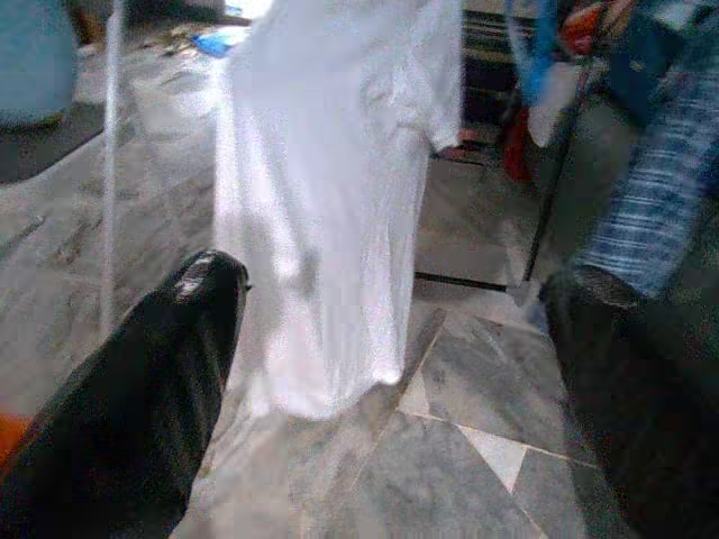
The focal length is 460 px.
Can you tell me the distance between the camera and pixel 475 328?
101.0 cm

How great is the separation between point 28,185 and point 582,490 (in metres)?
0.98

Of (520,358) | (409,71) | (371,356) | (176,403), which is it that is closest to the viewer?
(176,403)

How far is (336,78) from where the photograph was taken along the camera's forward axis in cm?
42.2

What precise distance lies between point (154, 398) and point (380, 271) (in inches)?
20.11

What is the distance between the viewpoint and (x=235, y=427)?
79.8 cm

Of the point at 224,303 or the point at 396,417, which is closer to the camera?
the point at 224,303

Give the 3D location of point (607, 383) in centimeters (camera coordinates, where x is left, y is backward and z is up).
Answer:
(-4.3, -7.7, -2.1)

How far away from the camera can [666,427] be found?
65 mm

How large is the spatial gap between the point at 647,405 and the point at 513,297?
1080 millimetres

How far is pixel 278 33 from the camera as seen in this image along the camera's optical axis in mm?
375

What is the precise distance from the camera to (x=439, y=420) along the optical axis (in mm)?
834

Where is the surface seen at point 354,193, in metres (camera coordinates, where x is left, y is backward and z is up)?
(0.007, -0.485, 0.075)

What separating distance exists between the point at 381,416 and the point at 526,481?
27.3 centimetres

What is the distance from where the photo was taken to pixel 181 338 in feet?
0.22

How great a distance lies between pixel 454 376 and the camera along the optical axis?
0.91 metres

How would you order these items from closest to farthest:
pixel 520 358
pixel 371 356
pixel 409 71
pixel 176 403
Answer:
1. pixel 176 403
2. pixel 409 71
3. pixel 371 356
4. pixel 520 358

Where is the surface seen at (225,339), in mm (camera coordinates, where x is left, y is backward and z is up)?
(26, -84, -14)

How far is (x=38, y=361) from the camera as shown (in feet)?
2.81

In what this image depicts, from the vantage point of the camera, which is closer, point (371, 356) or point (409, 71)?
point (409, 71)

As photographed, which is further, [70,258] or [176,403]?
[70,258]
